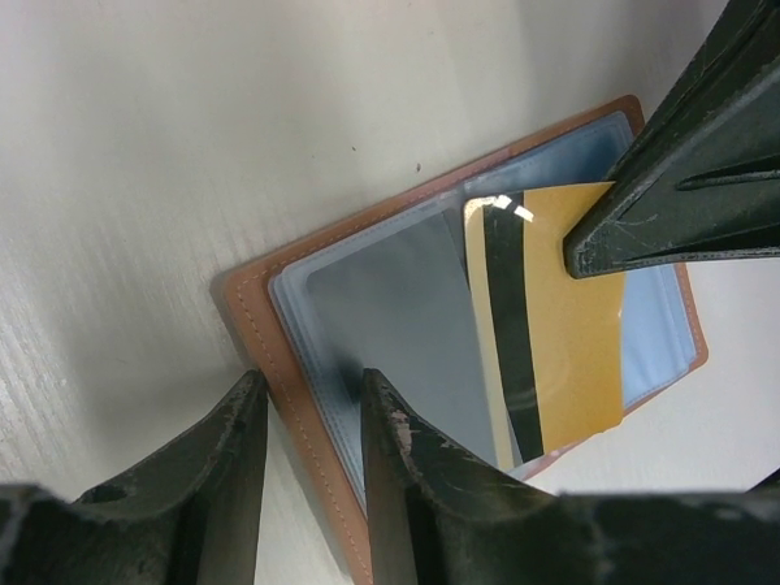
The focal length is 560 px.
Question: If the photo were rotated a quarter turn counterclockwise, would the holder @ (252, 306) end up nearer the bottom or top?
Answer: bottom

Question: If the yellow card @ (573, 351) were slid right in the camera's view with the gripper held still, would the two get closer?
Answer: no

